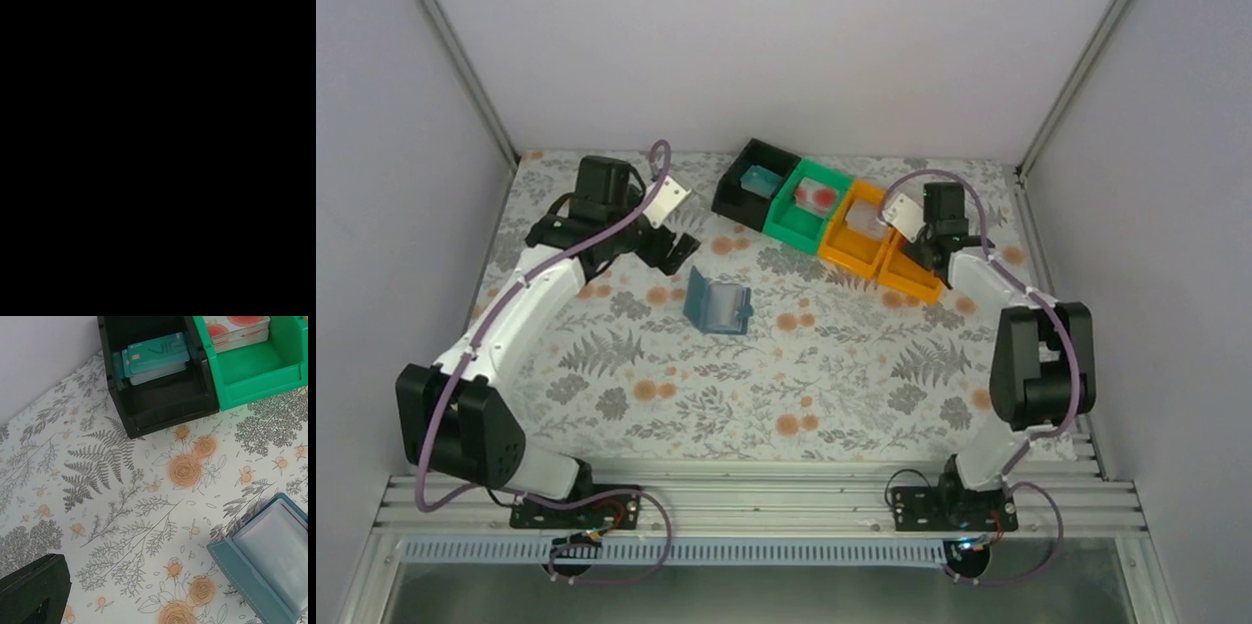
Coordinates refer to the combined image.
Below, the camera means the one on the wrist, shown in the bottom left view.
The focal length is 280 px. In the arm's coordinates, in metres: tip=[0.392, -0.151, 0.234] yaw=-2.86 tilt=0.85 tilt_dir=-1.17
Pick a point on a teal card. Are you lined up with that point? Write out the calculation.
Teal card: pixel (154, 356)
Spot straight below the gripper: (228, 582)
Gap right in the picture ≈ -0.088 m
Gap up in the picture ≈ 0.307 m
Picture right, in the arm's axes = (cos(yaw), sin(yaw)) = (cos(-2.86), sin(-2.86)) = (-0.961, -0.278)
Picture up, in the arm's axes = (-sin(yaw), cos(yaw)) = (0.278, -0.961)
Move = gap right × picture right + gap up × picture up = -0.088 × (-0.961, -0.278) + 0.307 × (0.278, -0.961) = (0.170, -0.271) m
Target = tip + move = (0.392, -0.151) + (0.170, -0.271) = (0.562, -0.422) m
Distance to move = √(0.170² + (-0.271)²) = 0.320 m
Lined up (within 0.02 m)? 0.320 ≥ 0.02, so no
